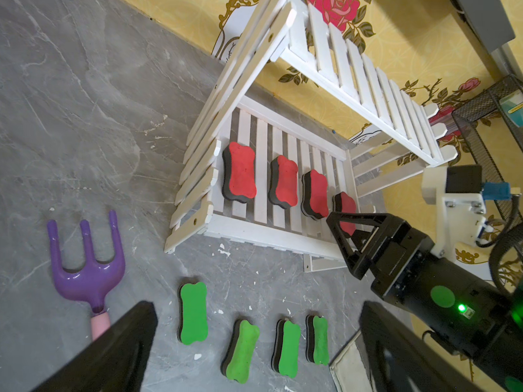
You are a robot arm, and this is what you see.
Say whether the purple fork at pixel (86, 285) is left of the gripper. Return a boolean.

true

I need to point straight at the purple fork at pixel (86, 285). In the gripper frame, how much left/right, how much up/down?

left by 0.204 metres, then down by 0.127 metres

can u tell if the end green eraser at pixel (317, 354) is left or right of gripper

right

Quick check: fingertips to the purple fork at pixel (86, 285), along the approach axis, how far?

0.125 metres

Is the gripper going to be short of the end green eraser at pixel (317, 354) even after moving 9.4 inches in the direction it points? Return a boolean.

false

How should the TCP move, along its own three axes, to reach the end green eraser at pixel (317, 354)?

right by 0.112 metres, then down by 0.333 metres, then forward by 0.161 metres

